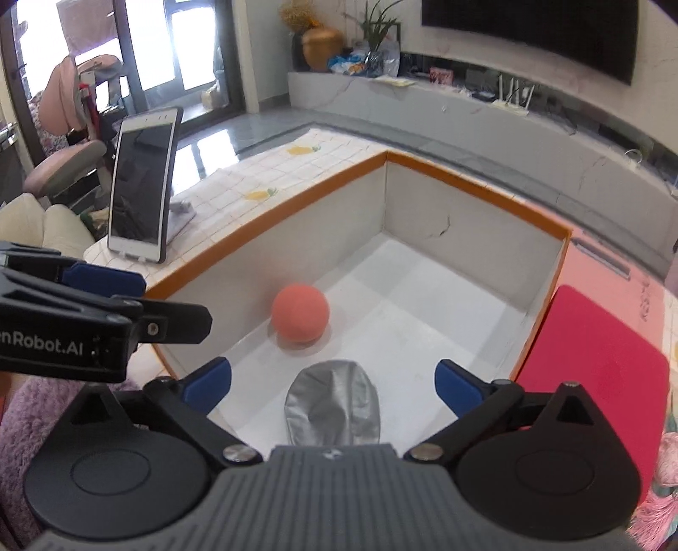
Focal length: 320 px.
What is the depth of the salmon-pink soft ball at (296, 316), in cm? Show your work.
Physical size ~ 5.1 cm
Edges: (271, 313), (329, 320)
Apparent size = sqrt((329 - 271)**2 + (320 - 313)**2) = 58 px
Distance = focal length * physical size / apparent size = 320 * 5.1 / 58 = 28.1 cm
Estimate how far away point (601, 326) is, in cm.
14.9
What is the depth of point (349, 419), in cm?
22.0
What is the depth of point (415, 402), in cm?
24.2
